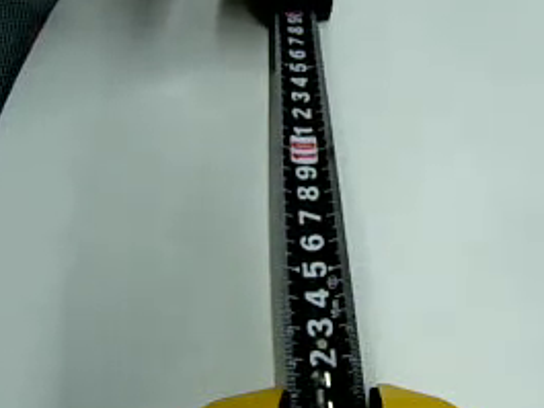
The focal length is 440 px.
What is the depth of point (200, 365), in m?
0.138
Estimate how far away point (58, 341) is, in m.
0.141
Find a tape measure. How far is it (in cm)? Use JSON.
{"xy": [321, 378], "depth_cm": 11.6}
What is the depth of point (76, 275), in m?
0.155
